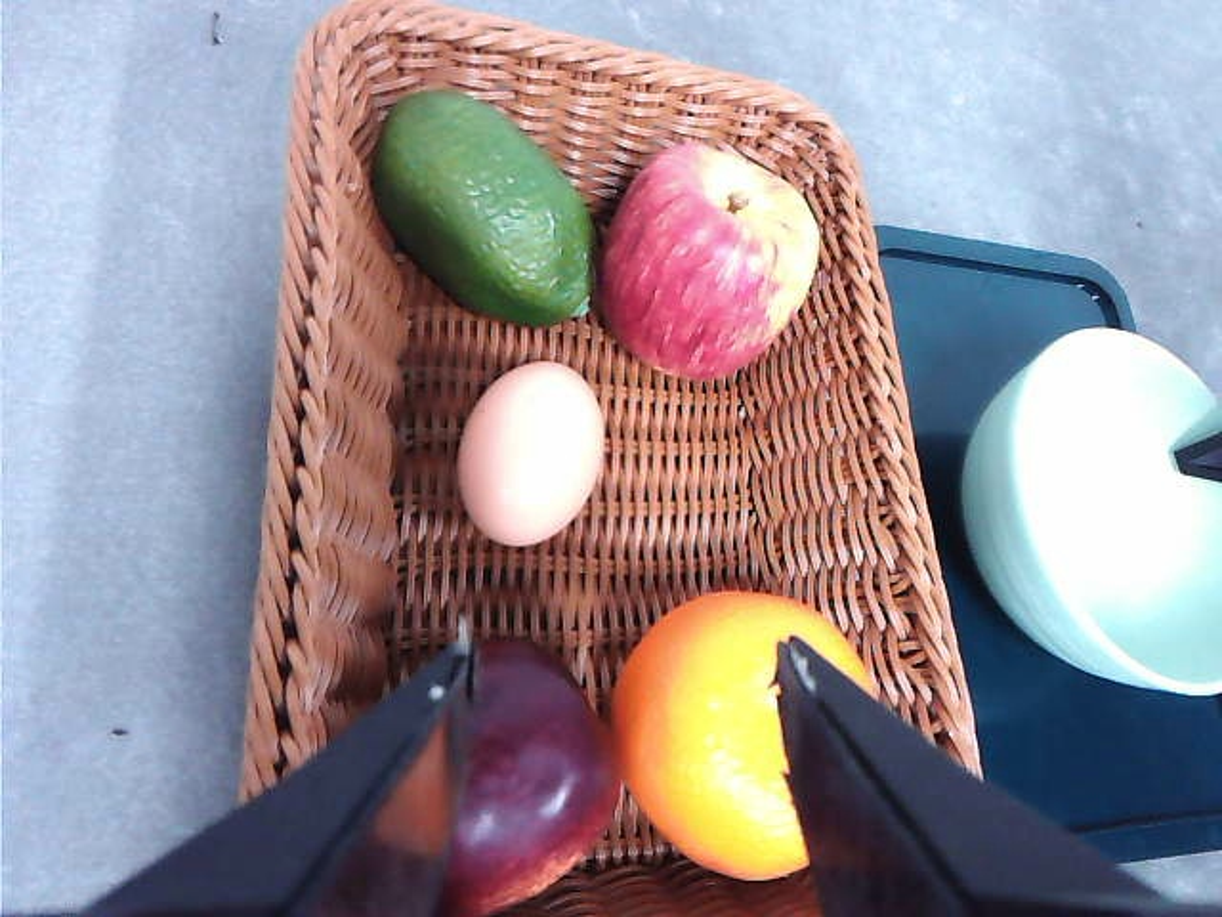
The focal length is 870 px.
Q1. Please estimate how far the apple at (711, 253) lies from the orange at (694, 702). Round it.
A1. The distance is about 13 cm.

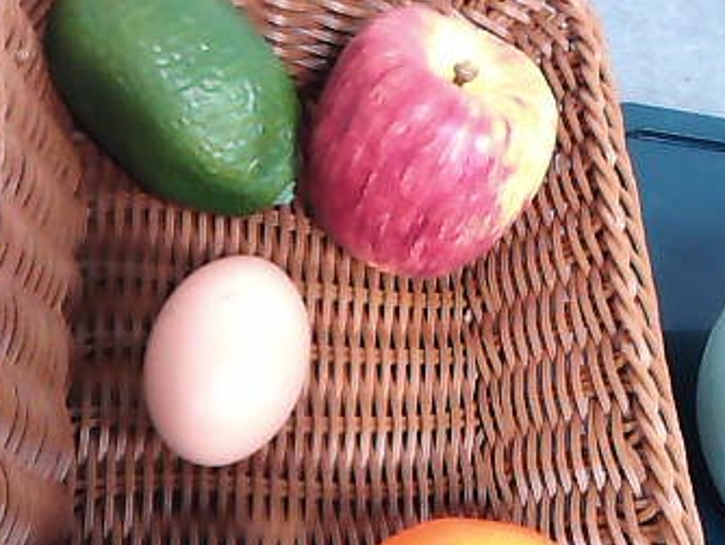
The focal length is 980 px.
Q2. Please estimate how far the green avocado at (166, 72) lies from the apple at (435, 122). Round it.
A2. The distance is about 7 cm.

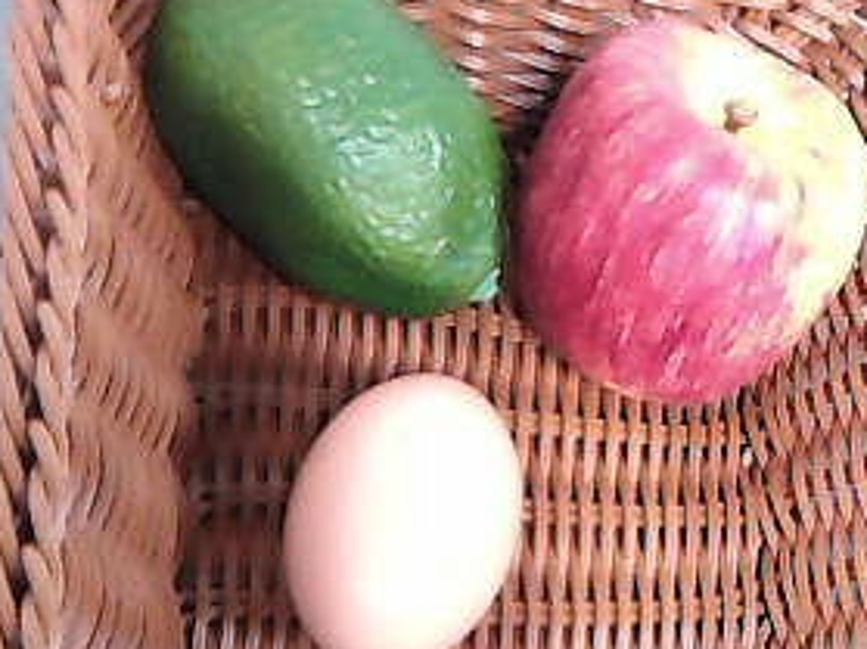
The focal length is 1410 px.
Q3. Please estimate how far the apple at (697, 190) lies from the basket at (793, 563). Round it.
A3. The distance is about 9 cm.

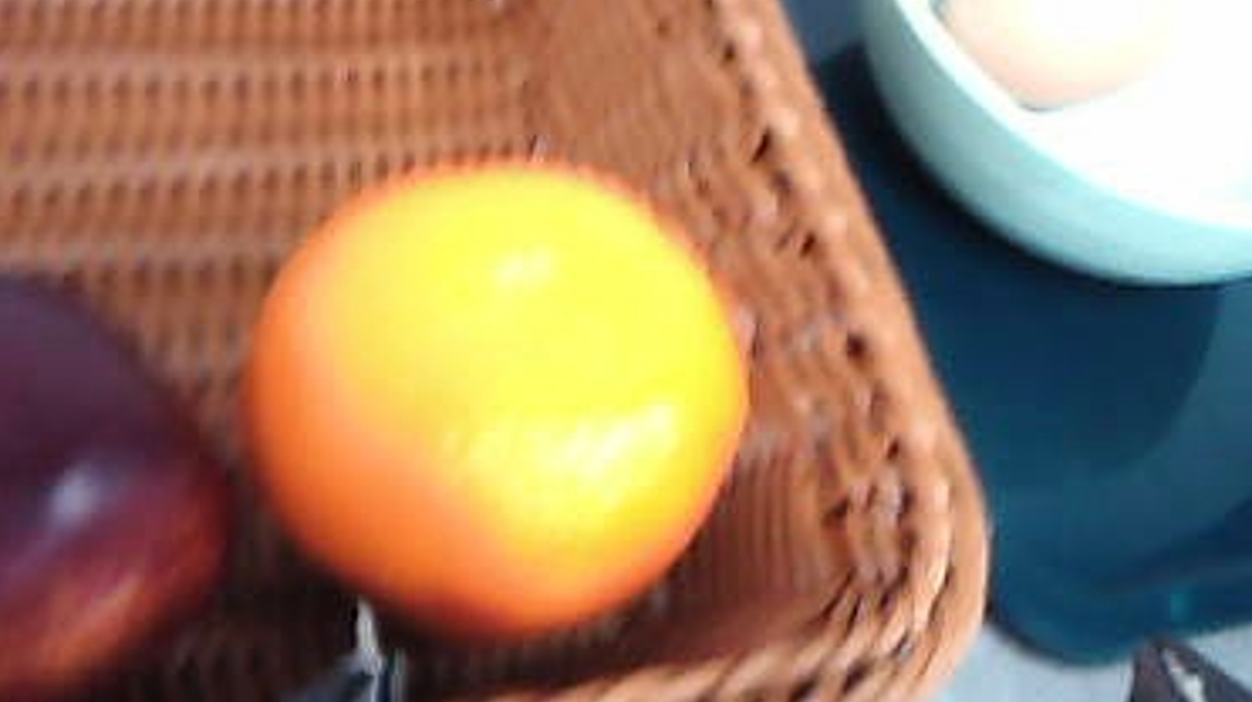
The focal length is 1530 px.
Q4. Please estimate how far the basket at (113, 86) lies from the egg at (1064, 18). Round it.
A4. The distance is about 21 cm.

